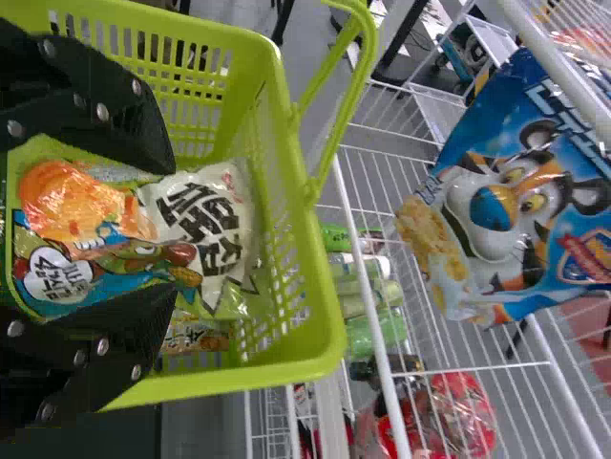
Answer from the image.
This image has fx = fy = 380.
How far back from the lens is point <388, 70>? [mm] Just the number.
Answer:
2191
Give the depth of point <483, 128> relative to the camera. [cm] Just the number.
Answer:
42.4
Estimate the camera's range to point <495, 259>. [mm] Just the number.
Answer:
390
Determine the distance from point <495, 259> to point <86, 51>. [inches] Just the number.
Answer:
15.2
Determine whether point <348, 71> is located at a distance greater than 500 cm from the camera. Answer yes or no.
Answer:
No
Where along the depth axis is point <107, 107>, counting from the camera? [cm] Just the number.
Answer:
14.1
